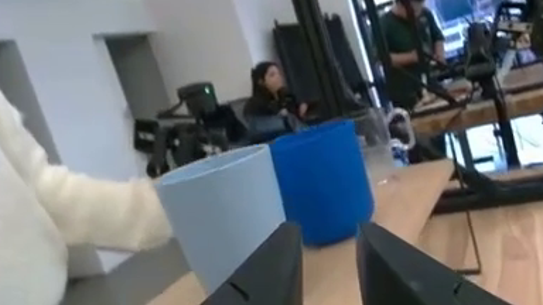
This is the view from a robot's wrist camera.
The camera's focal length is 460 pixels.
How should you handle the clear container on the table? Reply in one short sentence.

Grip it gently and keep it upright so it doesn't get crushed or tipped over.

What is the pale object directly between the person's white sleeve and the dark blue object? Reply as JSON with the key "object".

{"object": "cup"}

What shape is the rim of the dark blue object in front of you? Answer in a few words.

Round, like a circle

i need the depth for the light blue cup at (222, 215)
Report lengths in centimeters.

Approximately 26.6 cm.

